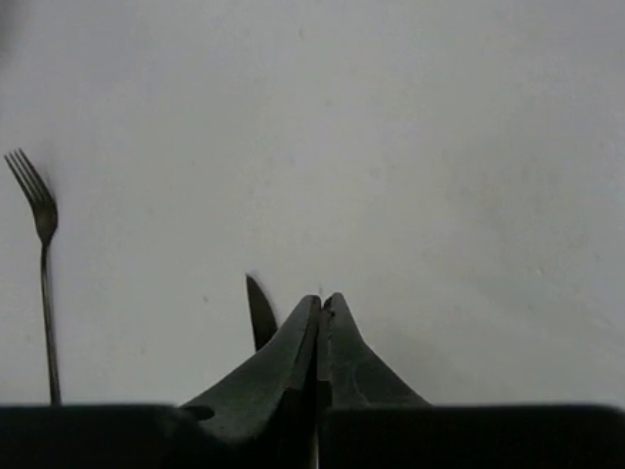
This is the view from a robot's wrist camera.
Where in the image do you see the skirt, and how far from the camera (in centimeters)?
Not in the image
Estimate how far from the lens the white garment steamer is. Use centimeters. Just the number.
Can't see any white garment steamer
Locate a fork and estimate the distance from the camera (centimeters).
(43, 274), 38 centimetres
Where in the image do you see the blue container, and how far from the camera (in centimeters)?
Blue container not found
